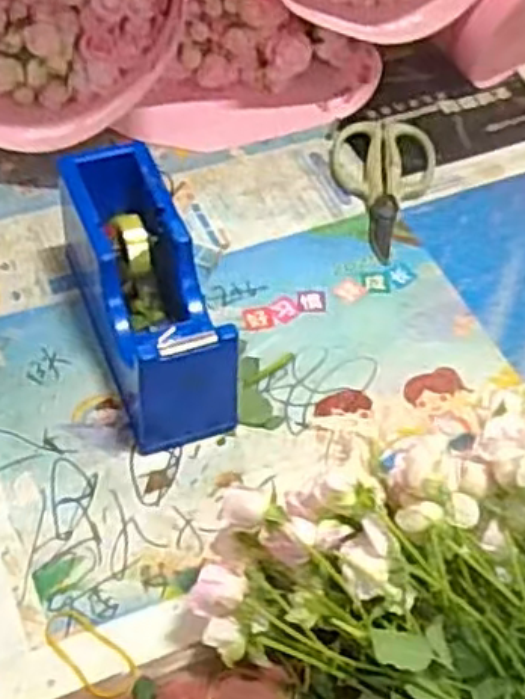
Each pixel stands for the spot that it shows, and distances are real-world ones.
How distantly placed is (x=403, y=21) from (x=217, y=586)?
605 millimetres

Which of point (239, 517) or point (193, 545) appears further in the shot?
point (193, 545)

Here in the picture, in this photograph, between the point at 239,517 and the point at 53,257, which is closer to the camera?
the point at 239,517

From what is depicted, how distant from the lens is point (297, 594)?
1.676ft

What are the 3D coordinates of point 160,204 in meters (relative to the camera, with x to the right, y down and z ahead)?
(-0.072, -0.101, 0.650)

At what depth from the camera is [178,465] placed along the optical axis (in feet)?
2.10

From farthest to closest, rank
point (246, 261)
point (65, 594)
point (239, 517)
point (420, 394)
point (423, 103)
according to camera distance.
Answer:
1. point (423, 103)
2. point (246, 261)
3. point (420, 394)
4. point (65, 594)
5. point (239, 517)

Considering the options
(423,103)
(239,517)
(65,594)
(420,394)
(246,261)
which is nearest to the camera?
(239,517)

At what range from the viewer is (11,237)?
76.6cm

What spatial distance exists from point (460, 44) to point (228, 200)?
280 mm

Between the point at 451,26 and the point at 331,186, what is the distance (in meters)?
0.21

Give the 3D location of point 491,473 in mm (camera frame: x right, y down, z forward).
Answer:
(138, 75, 541)

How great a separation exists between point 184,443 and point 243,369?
0.08 m

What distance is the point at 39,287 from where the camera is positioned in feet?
2.41

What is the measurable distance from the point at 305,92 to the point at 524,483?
528 mm

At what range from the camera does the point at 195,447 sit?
0.65 m

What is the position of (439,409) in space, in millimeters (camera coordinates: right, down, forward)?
(134, 46, 684)

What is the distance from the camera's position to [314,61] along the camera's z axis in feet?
2.95

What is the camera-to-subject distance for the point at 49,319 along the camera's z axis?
0.71 m

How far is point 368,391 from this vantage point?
687 millimetres

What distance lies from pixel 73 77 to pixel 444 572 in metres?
0.52

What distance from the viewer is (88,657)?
546mm

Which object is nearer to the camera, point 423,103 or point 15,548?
point 15,548
